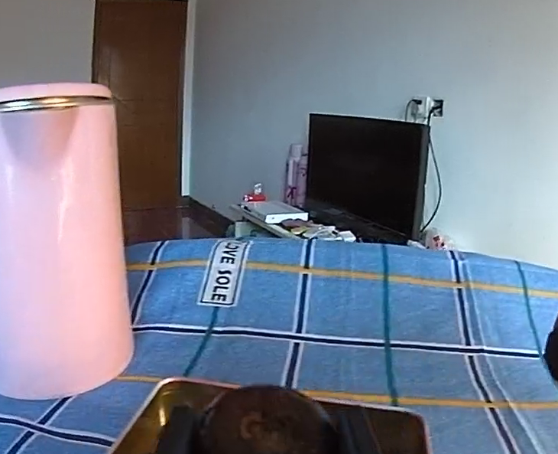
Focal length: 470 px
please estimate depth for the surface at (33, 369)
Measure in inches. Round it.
11 inches

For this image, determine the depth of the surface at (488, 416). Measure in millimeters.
298 millimeters

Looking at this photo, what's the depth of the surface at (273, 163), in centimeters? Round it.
307 centimeters

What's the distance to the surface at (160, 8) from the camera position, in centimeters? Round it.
409 centimeters

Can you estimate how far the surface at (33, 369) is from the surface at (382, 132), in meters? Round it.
1.71 meters

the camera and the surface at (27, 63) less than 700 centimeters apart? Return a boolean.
true

